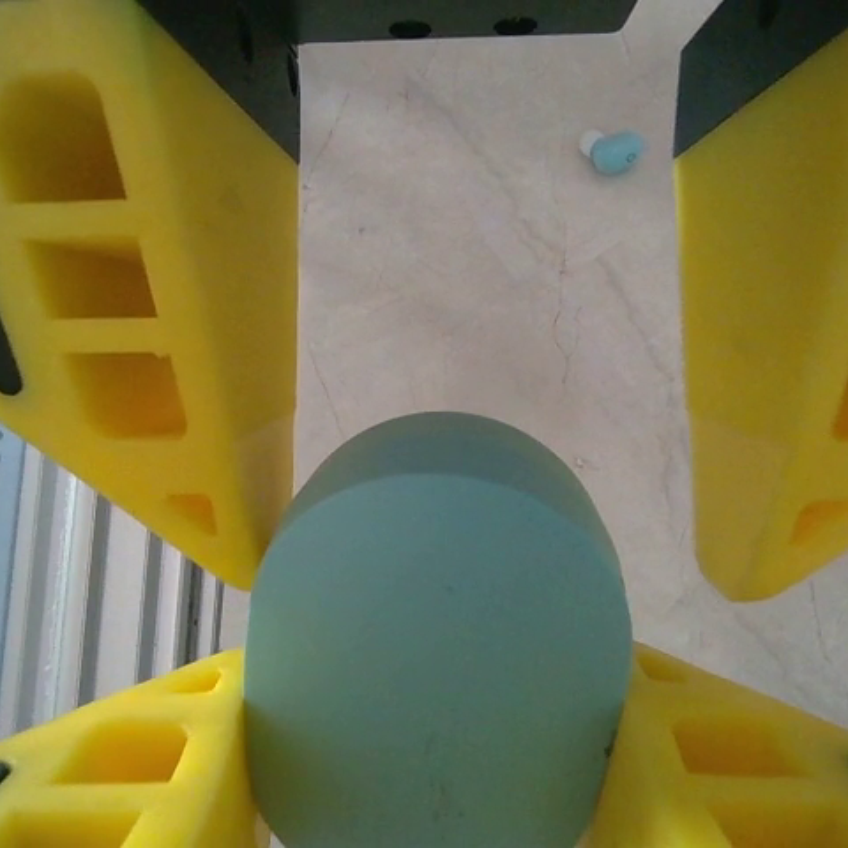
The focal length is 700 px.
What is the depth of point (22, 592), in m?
0.340
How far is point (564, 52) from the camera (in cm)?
33.3
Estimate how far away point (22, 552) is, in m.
0.342
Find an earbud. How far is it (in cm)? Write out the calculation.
Position in the image: (615, 149)
Opposite edges: (586, 155), (642, 152)
Apparent span = √((642 − 586)² + (155 − 152)²) = 56 px
True span ≈ 2.5 cm
Depth = focal length × true span / apparent span = 700 × 2.5 / 56 = 31.2 cm
